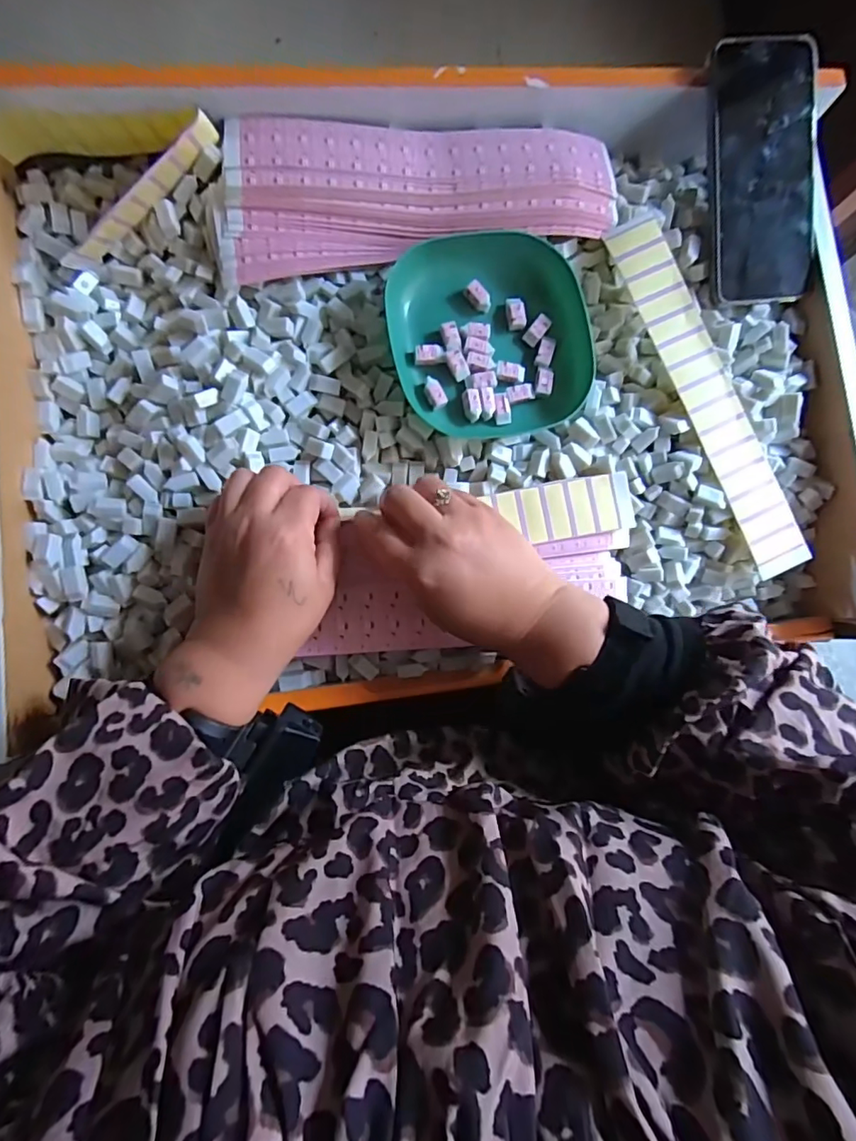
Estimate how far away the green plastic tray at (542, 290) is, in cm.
37.0
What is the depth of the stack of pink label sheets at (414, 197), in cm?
37.2
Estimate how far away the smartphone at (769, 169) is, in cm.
37.5
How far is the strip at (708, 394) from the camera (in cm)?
37.8
